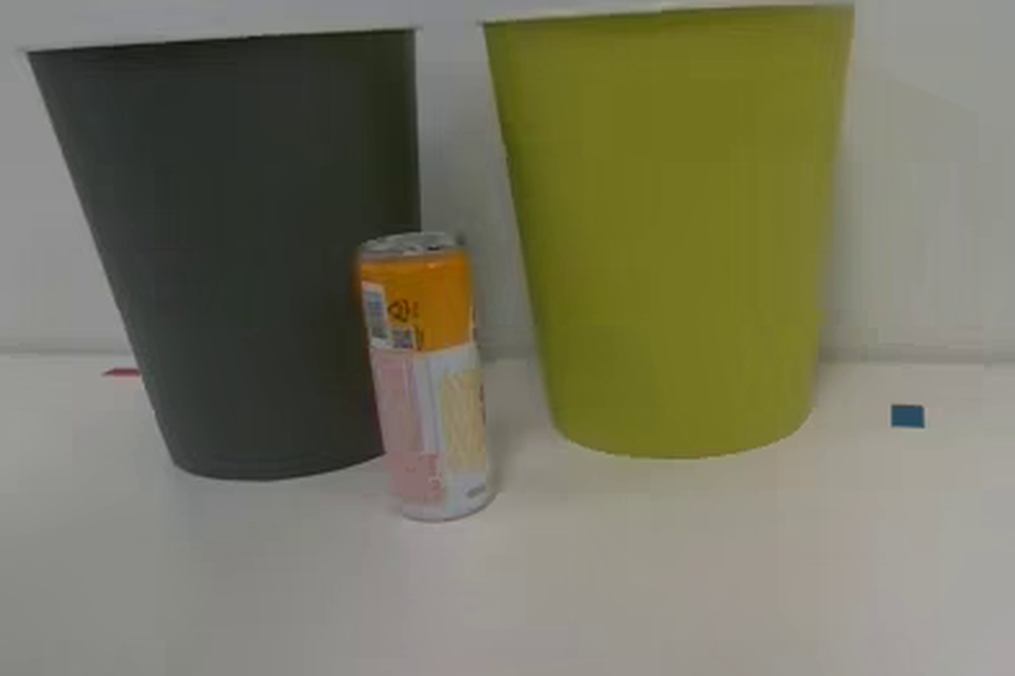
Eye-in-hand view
real distance the light green bin at (672,230) to the gray bin at (238,248) ... 21.6cm
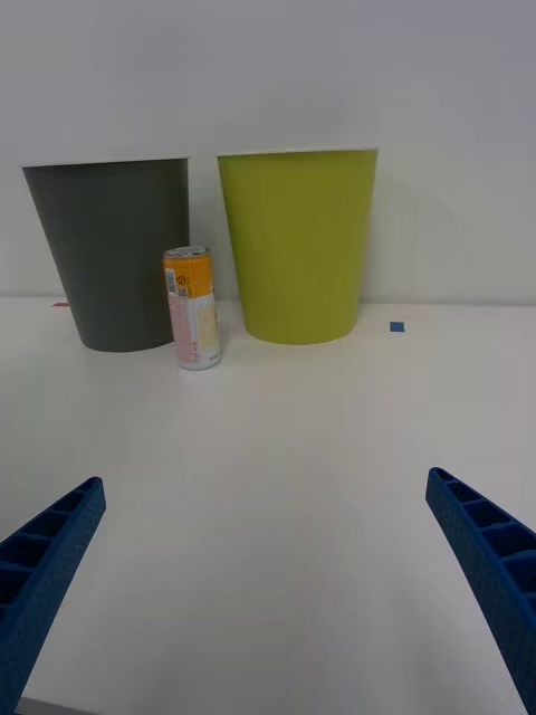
real distance the can at (192,307) to the green bin at (298,240) ... 14.5cm
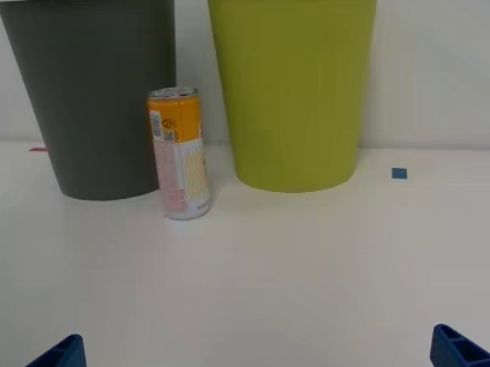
real distance the green bin at (292,88) to the can at (180,155) ... 14.1cm
